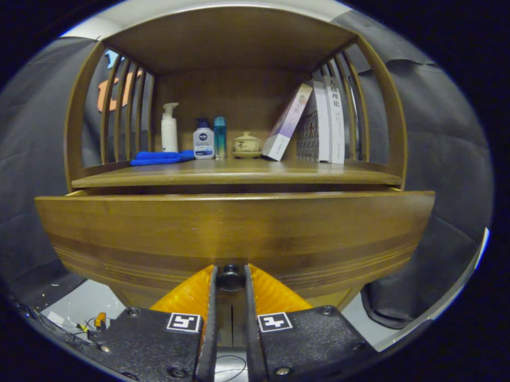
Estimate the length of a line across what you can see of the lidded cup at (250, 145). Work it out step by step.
True size ≈ 7.5 cm
Opposite edges: (233, 144), (261, 146)
Apparent size = √((261 - 233)² + (146 - 144)²) = 28 px
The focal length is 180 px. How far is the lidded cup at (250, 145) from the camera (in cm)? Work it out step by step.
Depth = focal length × true size / apparent size = 180 × 7.5 / 28 = 48.2 cm
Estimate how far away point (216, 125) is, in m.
0.459
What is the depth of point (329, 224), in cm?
14.1
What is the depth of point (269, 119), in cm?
48.6
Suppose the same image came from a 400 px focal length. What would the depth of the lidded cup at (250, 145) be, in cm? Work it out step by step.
Depth = focal length × true size / apparent size = 400 × 7.5 / 28 = 107.1 cm
